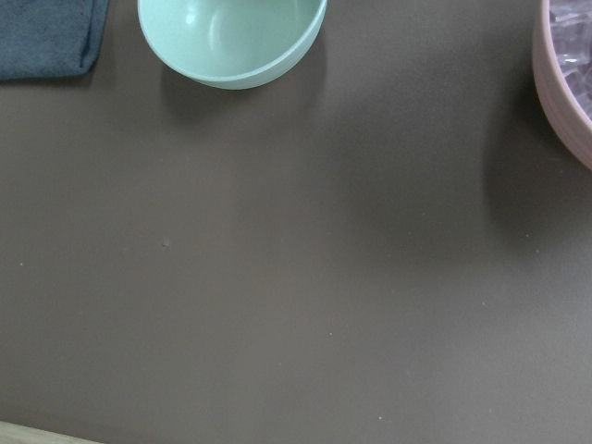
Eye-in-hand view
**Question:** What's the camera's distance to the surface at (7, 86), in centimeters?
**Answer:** approximately 38.0cm

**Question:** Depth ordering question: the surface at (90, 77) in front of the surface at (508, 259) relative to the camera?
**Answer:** no

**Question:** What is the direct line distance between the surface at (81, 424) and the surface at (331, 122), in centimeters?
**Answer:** approximately 29.8cm

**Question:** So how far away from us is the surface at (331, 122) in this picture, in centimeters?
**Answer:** approximately 31.8cm

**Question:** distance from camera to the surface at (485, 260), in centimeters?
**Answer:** approximately 28.6cm

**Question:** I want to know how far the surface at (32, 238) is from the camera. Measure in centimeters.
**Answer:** approximately 35.5cm

